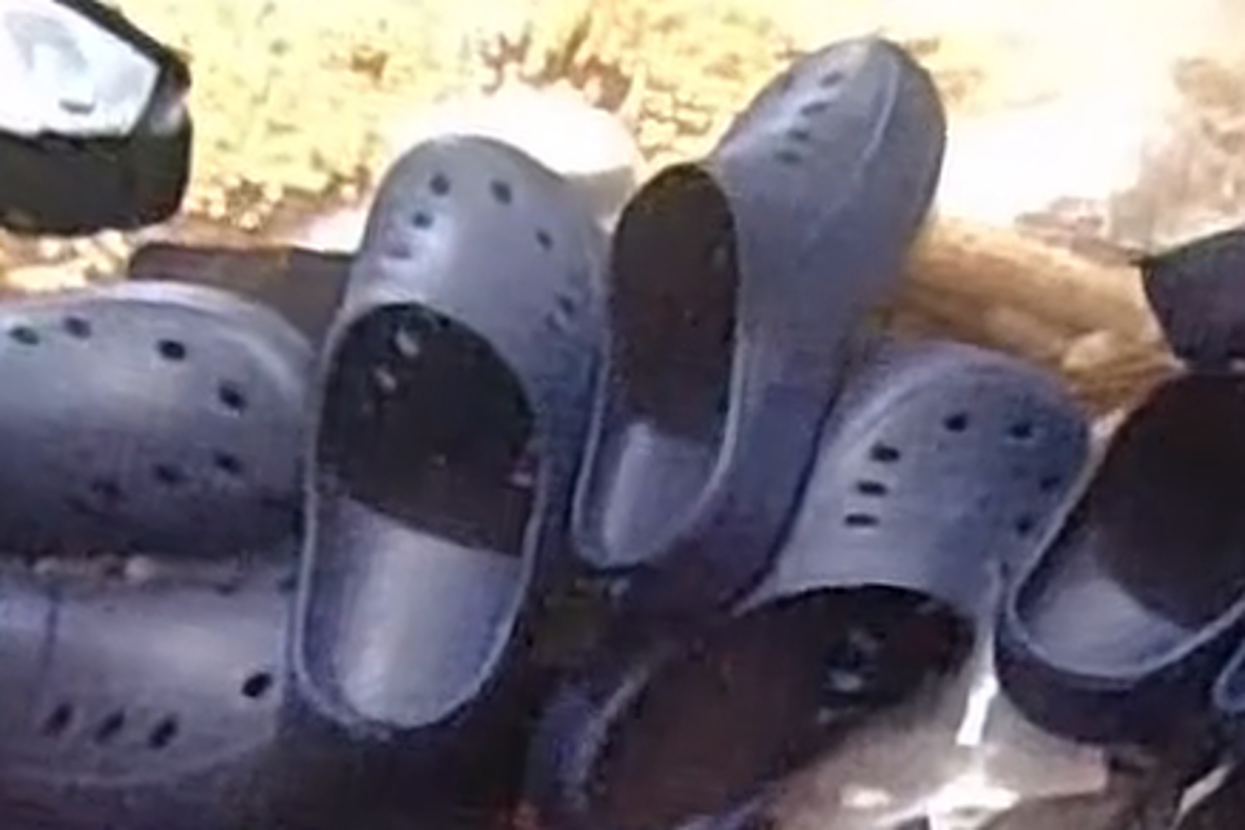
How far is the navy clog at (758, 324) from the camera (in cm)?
92.0
